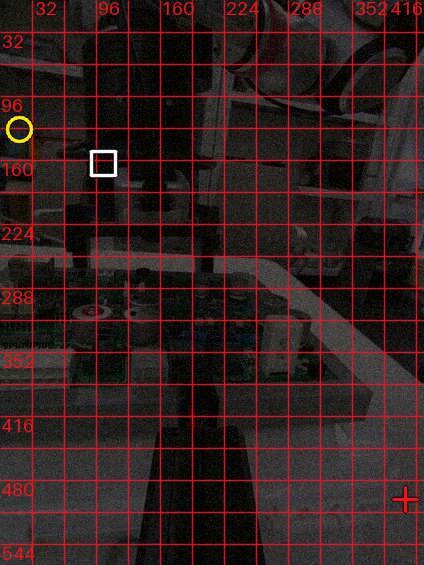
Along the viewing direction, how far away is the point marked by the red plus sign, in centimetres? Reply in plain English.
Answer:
The depth of the point marked by the red plus sign is 27.4 cm.
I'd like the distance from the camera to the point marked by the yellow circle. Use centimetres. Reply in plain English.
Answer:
The point marked by the yellow circle appears at a camera distance of 239.4 cm.
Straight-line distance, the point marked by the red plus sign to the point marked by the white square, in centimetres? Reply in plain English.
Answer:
Straight-line distance, the point marked by the red plus sign to the point marked by the white square: 34.9 cm.
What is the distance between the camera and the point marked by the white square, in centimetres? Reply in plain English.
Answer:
Seen from the camera, the point marked by the white square lies at a depth of 24.7 cm.
